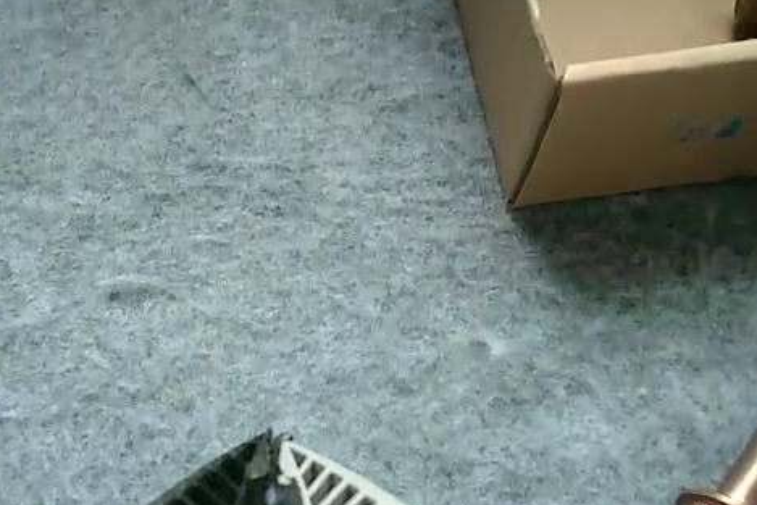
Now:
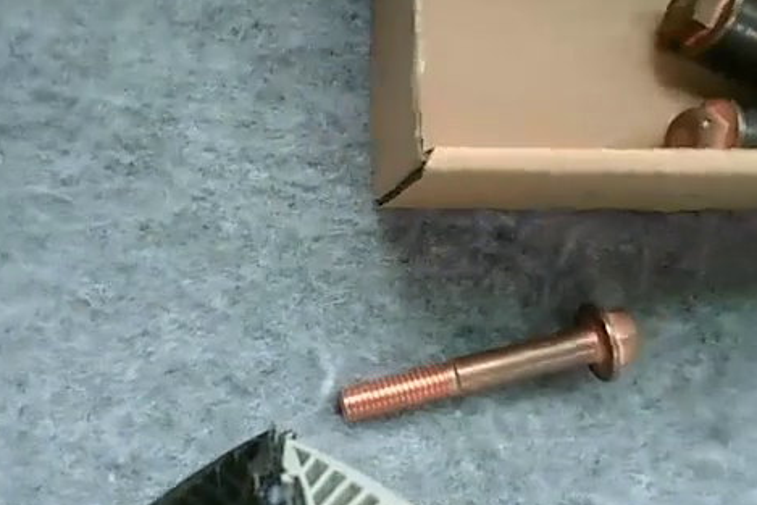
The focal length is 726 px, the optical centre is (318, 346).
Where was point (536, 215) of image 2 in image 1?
[669, 193]
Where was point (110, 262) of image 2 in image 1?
[267, 289]
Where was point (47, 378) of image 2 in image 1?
[214, 400]
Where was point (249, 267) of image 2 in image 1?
[397, 275]
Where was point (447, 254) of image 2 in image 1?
[589, 238]
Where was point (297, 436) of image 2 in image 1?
[473, 430]
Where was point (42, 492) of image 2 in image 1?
out of view
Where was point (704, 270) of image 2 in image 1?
out of view
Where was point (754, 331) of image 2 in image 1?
out of view
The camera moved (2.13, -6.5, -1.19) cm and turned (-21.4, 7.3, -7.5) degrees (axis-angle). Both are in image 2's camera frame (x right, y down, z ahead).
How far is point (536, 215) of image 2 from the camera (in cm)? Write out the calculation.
In image 1: (669, 193)
Lens distortion: small
With the camera's turn undone = (669, 193) rotated by (21.4, -7.3, 7.5) degrees = (640, -61)
Shift in y = -61 - 215 = -276 px
Pixels from centre = -61 - 346 = -407 px
Depth = (focal length * move down - pixels from centre * move ahead) / shift = (726 * (-6.5) - (-407) * (-1.19)) / (-276) = (-4719 - 484.33) / (-276) = -5203.33 / (-276) = 18.9 cm
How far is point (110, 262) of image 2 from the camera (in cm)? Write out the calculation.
In image 1: (267, 289)
Lens distortion: small
With the camera's turn undone = (267, 289) rotated by (21.4, -7.3, 7.5) degrees = (189, -24)
Shift in y = -24 - 262 = -286 px
Pixels from centre = -24 - 346 = -370 px
Depth = (focal length * move down - pixels from centre * move ahead) / shift = (726 * (-6.5) - (-370) * (-1.19)) / (-286) = (-4719 - 440.3) / (-286) = -5159.3 / (-286) = 18.0 cm
